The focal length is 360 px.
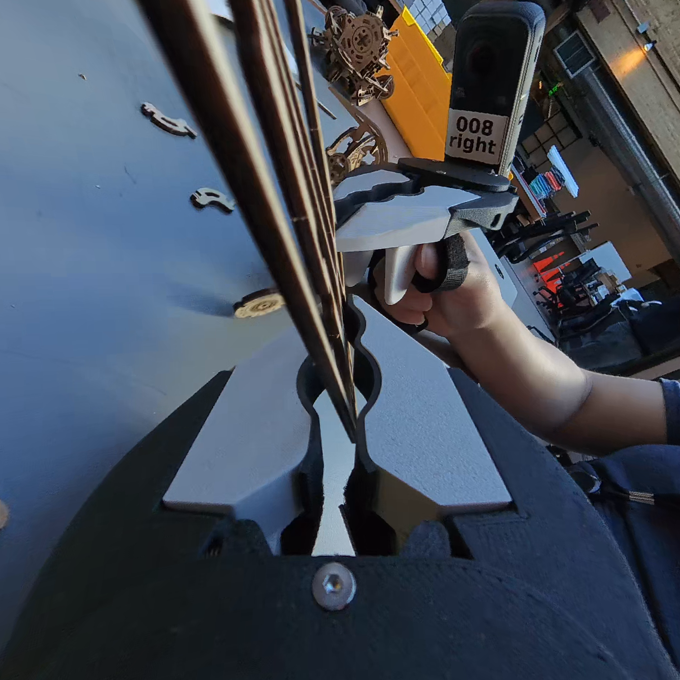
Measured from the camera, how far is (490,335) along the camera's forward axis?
1.077ft

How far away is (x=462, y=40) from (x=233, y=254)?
178 mm

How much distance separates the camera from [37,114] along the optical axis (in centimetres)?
14.0

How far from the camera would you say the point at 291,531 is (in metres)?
0.141

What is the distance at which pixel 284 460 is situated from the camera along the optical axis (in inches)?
2.87

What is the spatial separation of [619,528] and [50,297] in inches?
15.25

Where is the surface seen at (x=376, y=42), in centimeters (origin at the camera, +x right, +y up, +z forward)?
(4.3, 34.9, 41.8)

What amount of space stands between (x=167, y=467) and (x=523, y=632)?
64 millimetres

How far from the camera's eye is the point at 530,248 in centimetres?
308.5

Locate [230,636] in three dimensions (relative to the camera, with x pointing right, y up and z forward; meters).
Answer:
(-0.014, -0.037, 0.047)

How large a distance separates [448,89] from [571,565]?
649 mm

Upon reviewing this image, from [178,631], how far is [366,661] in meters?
0.024

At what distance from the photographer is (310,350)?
0.069 m

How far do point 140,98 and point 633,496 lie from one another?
0.436m

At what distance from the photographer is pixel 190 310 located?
0.152 m

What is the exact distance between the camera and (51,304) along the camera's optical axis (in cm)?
11.5

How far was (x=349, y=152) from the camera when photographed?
0.924ft

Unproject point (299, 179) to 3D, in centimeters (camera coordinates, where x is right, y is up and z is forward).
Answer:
(-0.7, 2.6, 5.8)
